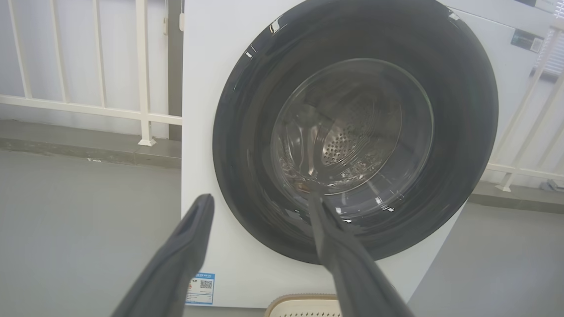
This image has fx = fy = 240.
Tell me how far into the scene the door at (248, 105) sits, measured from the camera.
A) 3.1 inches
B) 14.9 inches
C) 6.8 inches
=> B)
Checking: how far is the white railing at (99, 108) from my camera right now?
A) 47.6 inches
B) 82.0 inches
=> A)
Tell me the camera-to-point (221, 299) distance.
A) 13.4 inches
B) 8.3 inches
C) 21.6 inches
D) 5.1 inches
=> C)
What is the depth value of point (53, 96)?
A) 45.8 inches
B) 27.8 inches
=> A)
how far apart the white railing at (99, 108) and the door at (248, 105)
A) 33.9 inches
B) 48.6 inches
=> B)
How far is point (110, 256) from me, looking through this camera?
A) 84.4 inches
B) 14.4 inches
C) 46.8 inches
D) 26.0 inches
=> D)
